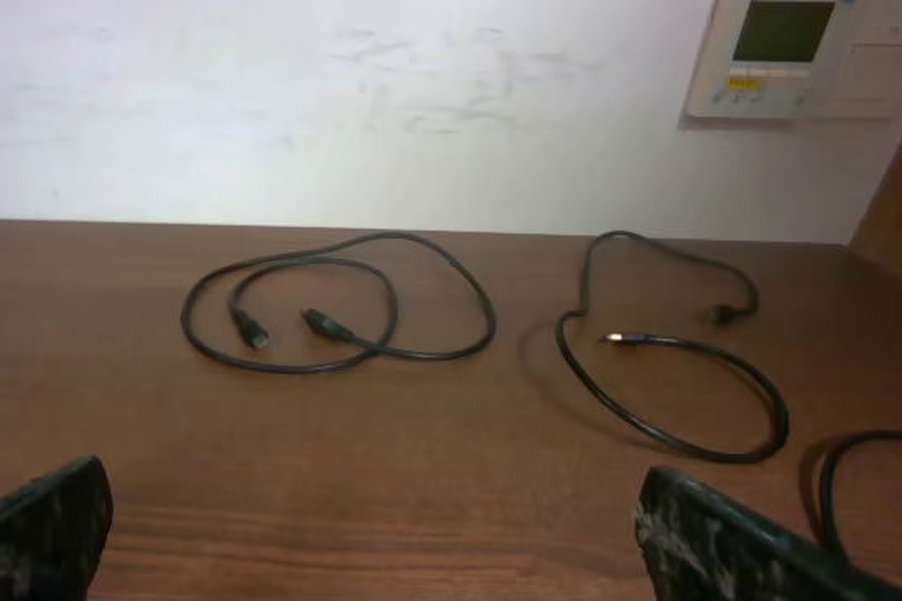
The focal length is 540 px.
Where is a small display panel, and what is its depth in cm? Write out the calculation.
Pixel: (800, 49)
Edge pixels: (743, 30), (824, 32)
Size in the image = √((824 - 743)² + (32 - 30)²) = 81 px
Physical size ≈ 7.7 cm
Distance = focal length × physical size / size in the image = 540 × 7.7 / 81 = 51.3 cm
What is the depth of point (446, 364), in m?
0.410
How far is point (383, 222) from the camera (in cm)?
62.5
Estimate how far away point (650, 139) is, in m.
0.574
